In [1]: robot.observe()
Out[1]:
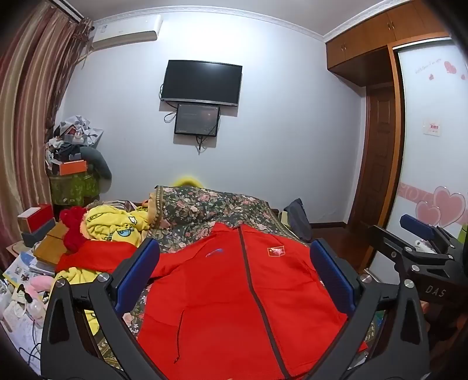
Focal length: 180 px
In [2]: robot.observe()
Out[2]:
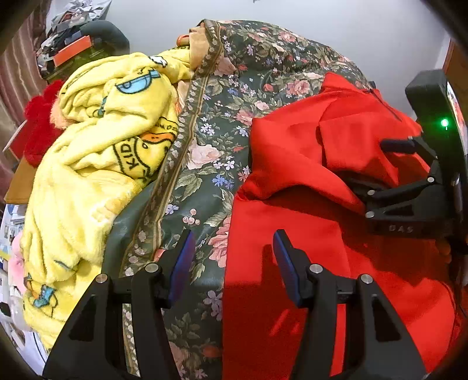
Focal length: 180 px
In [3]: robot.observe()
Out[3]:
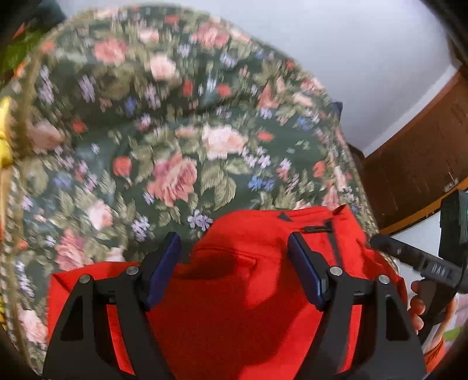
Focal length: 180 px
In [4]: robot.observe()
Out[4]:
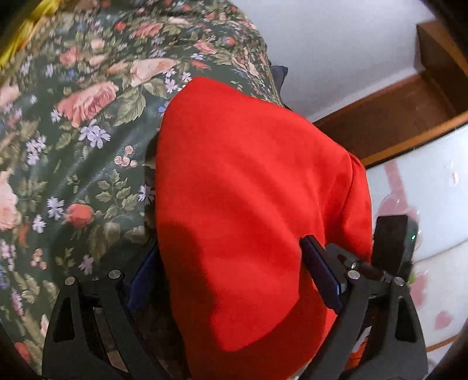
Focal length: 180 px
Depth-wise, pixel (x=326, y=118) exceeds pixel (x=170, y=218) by 178.7 centimeters.
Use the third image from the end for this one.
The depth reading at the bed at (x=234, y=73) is 36.4 centimeters.
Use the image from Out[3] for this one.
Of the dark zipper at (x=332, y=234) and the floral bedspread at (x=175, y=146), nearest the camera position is the dark zipper.
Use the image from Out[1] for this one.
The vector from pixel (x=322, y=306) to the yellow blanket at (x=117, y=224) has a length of 73.7 centimeters.
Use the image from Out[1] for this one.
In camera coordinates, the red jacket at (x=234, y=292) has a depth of 40.2 centimeters.
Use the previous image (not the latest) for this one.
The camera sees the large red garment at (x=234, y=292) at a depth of 10.5 centimeters.
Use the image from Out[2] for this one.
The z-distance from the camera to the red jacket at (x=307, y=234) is 14.4 centimeters.
